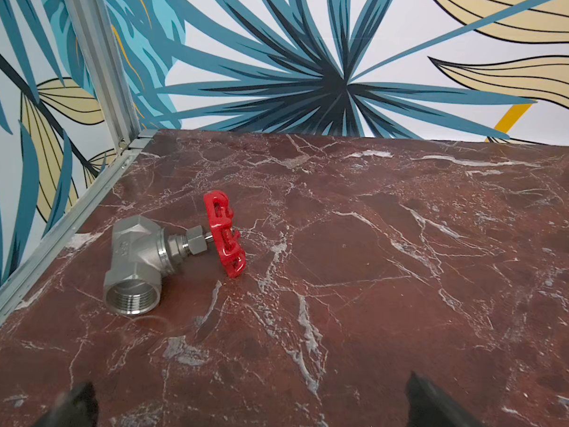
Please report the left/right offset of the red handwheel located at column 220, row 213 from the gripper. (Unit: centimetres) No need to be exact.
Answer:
Left: 2 cm.
